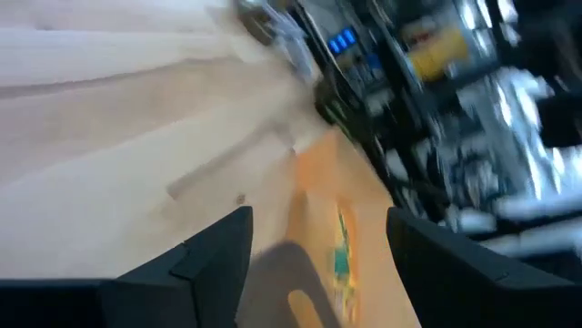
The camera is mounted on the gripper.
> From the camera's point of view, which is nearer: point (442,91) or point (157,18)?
point (157,18)
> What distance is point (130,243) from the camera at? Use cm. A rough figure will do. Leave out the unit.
19
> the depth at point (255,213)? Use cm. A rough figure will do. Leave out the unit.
30
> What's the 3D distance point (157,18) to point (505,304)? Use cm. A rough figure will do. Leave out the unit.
34
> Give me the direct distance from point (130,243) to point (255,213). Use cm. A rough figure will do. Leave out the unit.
13
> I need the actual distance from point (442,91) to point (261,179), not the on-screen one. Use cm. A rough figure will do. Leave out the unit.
49
